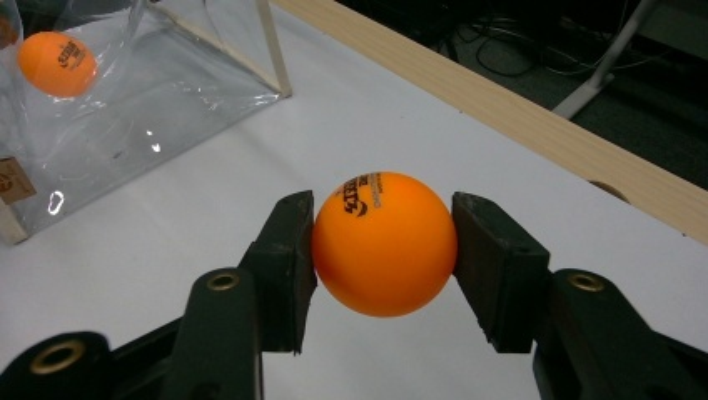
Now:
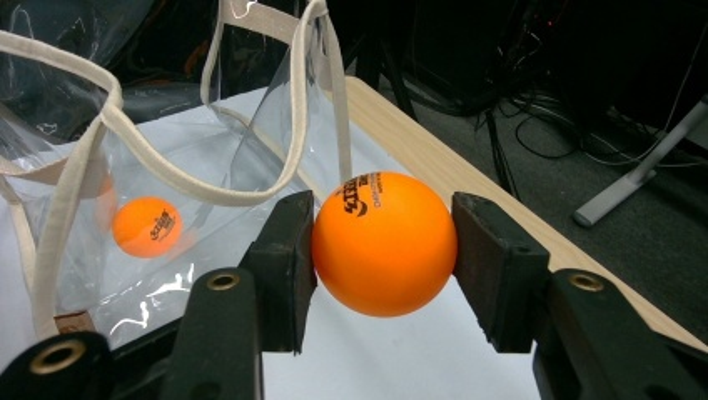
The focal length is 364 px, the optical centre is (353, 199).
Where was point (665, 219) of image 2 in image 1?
[625, 118]
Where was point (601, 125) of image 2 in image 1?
[560, 39]
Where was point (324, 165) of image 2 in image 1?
[258, 44]
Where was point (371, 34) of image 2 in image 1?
out of view
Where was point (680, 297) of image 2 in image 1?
hidden
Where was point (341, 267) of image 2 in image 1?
moved
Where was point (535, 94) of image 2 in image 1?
[492, 17]
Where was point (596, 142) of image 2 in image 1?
[556, 55]
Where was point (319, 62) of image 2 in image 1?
out of view
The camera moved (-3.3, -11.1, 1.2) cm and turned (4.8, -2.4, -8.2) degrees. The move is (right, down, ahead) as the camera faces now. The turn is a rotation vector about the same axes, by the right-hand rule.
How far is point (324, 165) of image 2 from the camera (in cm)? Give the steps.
In image 1: (258, 44)
Lens distortion: small
With the camera's turn undone = (258, 44) rotated by (-4.8, 2.4, 8.2) degrees = (297, 70)
Disparity in y = 70 − 165 = -95 px
Pixels from centre = 70 − 199 = -129 px
Depth = (focal length × move down − pixels from centre × move ahead) ÷ disparity = (364 × (-11.1) − (-129) × 1.2) ÷ (-95) = (-4040.4 − (-154.8)) ÷ (-95) = -3885.6 ÷ (-95) = 40.9 cm
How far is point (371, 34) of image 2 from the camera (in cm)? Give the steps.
In image 1: out of view, so can't triangulate
Depth by eye ≈ 142.6 cm
